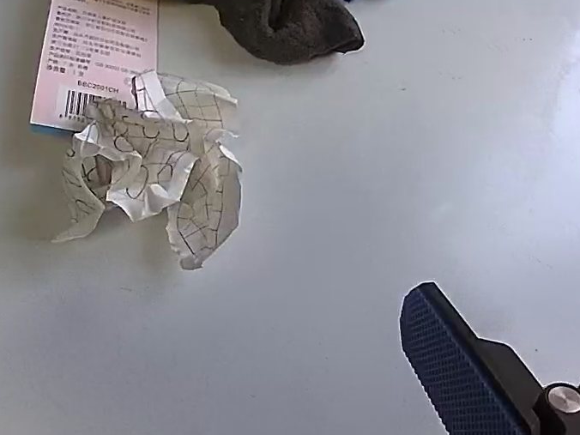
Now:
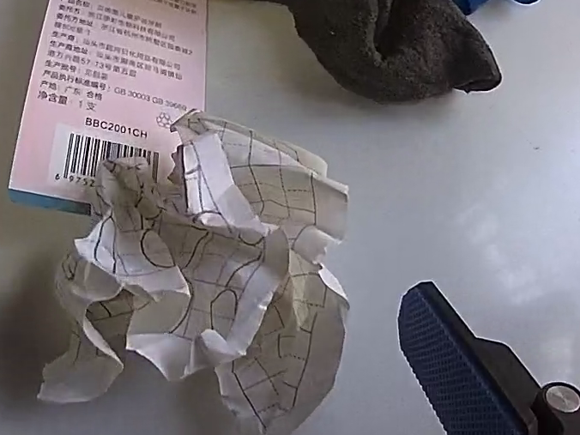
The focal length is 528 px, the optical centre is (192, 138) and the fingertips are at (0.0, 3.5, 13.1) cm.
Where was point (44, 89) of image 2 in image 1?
[50, 64]
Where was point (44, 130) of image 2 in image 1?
[51, 89]
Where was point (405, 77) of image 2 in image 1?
[290, 43]
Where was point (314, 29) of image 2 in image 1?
[230, 18]
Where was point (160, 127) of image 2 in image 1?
[127, 86]
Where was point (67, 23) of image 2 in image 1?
[62, 23]
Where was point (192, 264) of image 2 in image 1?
[147, 155]
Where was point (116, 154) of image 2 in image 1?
[98, 103]
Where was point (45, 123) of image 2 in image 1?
[51, 85]
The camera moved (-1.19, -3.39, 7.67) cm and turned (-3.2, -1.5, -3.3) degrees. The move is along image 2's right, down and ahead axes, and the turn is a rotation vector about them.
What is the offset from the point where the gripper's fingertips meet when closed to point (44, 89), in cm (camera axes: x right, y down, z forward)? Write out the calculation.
In image 1: (50, 64)
Lens distortion: small
Corrected for the turn = (50, 64) rotated by (3.2, 1.5, 3.3) degrees = (69, 27)
Parallax in y = 27 - 89 = -62 px
Pixels from centre = 27 - 138 = -111 px
Depth = (focal length * move down - pixels from centre * move ahead) / parallax = (528 * (-3.39) - (-111) * 7.67) / (-62) = (-1789.92 - (-851.37)) / (-62) = -938.55 / (-62) = 15.1 cm
Right of the camera ≈ -4.4 cm
Down from the camera ≈ -1.4 cm
Offset = (right, down, depth) - fingertips = (-4.4, -1.4, 15.1) - (0.0, 3.5, 13.1) = (-4.4, -4.9, 2.0) cm
Between the fingers? no
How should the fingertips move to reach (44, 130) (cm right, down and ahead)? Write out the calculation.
In image 1: (51, 89)
Lens distortion: small
Corrected for the turn = (51, 89) rotated by (3.2, 1.5, 3.3) degrees = (69, 52)
Parallax in y = 52 - 130 = -78 px
Pixels from centre = 52 - 138 = -86 px
Depth = (focal length * move down - pixels from centre * move ahead) / parallax = (528 * (-3.39) - (-86) * 7.67) / (-78) = (-1789.92 - (-659.62)) / (-78) = -1130.3 / (-78) = 14.5 cm
Right of the camera = (x - centre x) * depth / focal length = (44 - 192) * 14.5 / 528 = -4.1 cm
Down from the camera = (y - centre y) * depth / focal length = (130 - 138) * 14.5 / 528 = -0.2 cm
Offset = (right, down, depth) - fingertips = (-4.1, -0.2, 14.5) - (0.0, 3.5, 13.1) = (-4.1, -3.7, 1.4) cm
Between the fingers? no
